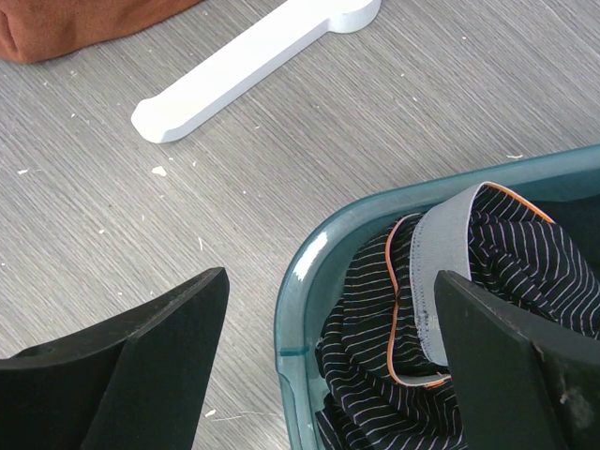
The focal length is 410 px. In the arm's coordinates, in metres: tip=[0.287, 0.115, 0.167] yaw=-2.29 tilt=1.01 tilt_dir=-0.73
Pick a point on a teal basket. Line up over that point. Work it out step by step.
Teal basket: pixel (574, 173)
Where the gripper would land: (327, 281)
Offset right in the picture ≈ 0.138 m
Offset up in the picture ≈ 0.060 m
Picture right, in the arm's axes = (cos(yaw), sin(yaw)) = (cos(-2.29), sin(-2.29)) = (-0.659, -0.752)
Picture up, in the arm's axes = (-sin(yaw), cos(yaw)) = (0.752, -0.659)
Move = offset right × picture right + offset up × picture up = 0.138 × (-0.659, -0.752) + 0.060 × (0.752, -0.659) = (-0.046, -0.143) m
New position = tip + move = (0.287, 0.115) + (-0.046, -0.143) = (0.241, -0.028) m
Length of the move = √((-0.046)² + (-0.143)²) = 0.150 m
Lined up to begin with (within 0.02 m)? 0.150 ≥ 0.02, so no
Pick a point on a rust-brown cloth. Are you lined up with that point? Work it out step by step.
Rust-brown cloth: pixel (19, 30)
Where the gripper would land: (327, 281)
Offset right in the picture ≈ -0.217 m
Offset up in the picture ≈ 0.175 m
Picture right, in the arm's axes = (cos(yaw), sin(yaw)) = (cos(-2.29), sin(-2.29)) = (-0.659, -0.752)
Picture up, in the arm's axes = (-sin(yaw), cos(yaw)) = (0.752, -0.659)
Move = offset right × picture right + offset up × picture up = -0.217 × (-0.659, -0.752) + 0.175 × (0.752, -0.659) = (0.275, 0.048) m
New position = tip + move = (0.287, 0.115) + (0.275, 0.048) = (0.562, 0.163) m
Length of the move = √(0.275² + 0.048²) = 0.279 m
Lined up (within 0.02 m)? 0.279 ≥ 0.02, so no
